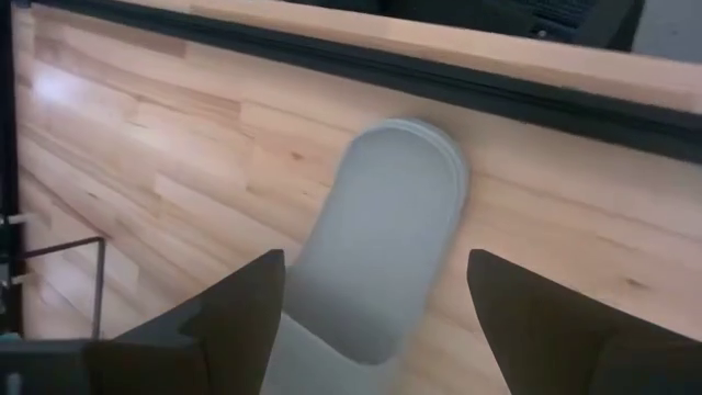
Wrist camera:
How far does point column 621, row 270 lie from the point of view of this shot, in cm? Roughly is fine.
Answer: 18
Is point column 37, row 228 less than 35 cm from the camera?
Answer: no
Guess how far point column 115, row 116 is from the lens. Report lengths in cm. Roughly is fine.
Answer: 39
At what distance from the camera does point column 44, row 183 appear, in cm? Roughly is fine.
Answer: 50
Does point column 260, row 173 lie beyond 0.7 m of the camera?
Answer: no
